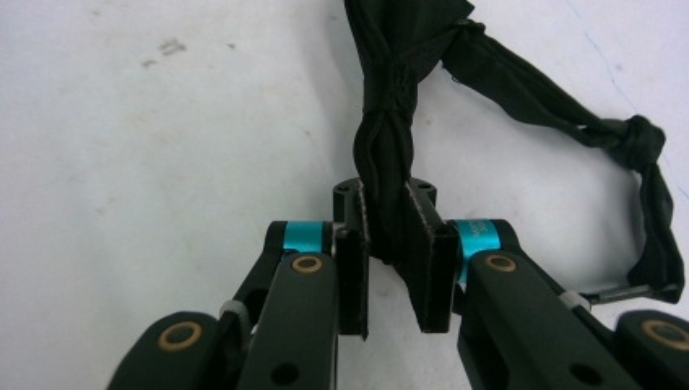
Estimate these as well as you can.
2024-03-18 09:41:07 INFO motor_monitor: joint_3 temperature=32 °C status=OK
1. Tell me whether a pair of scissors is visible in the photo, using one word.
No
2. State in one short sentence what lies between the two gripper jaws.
A bunched piece of black fabric is between the two gripper jaws.
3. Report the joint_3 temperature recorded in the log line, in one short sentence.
The joint_3 temperature was 32 °C.
4. Along the viewing direction, how far away is point (637, 205)?
12.0 centimetres.
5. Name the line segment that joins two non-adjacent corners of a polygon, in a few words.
A diagonal
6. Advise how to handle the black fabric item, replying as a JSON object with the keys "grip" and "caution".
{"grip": "pinch a bunched section of the cloth firmly between the jaws", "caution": "move slowly so the loose loop does not snag"}
